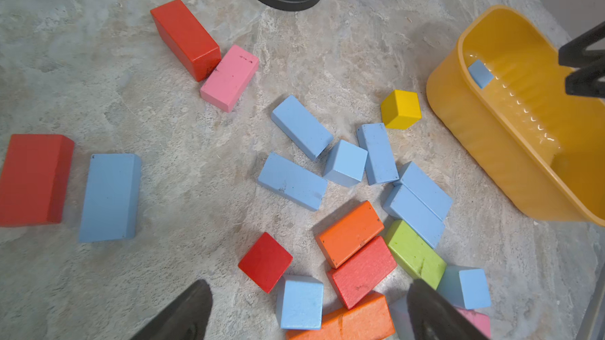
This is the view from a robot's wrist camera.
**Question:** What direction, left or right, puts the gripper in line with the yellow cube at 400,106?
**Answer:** right

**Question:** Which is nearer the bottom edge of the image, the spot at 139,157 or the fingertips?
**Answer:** the fingertips

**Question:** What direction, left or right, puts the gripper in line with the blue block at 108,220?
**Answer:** left

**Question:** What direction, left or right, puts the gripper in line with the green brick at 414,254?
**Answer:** right

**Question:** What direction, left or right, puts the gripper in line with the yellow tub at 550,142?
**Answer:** right

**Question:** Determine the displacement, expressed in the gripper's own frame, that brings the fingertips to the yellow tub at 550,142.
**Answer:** 33.0 centimetres right; 3.8 centimetres down; 22.6 centimetres forward

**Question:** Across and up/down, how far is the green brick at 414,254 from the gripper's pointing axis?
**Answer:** 9.4 centimetres right; 8.2 centimetres down

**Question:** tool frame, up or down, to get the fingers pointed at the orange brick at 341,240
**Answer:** down

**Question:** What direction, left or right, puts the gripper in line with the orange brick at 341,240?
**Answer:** right

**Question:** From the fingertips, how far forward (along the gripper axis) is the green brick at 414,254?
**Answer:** about 8.6 centimetres

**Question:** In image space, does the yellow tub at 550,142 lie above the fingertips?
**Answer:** yes

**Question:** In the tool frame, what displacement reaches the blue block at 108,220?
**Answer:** 14.1 centimetres left; 2.1 centimetres down; 6.1 centimetres forward

